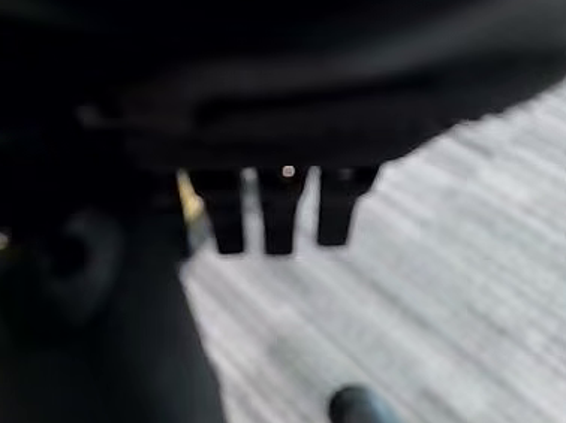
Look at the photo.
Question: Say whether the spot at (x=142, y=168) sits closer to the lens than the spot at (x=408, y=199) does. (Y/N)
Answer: Y

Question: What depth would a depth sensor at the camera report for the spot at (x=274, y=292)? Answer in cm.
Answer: About 60.9 cm

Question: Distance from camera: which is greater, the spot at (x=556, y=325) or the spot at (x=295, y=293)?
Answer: The spot at (x=295, y=293)

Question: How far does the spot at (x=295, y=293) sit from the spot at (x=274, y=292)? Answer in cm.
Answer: About 3.0 cm

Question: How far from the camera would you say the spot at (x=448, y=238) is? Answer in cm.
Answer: About 57.1 cm

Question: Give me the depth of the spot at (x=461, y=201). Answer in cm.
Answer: About 58.6 cm

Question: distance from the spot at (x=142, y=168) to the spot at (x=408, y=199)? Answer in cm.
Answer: About 56.5 cm

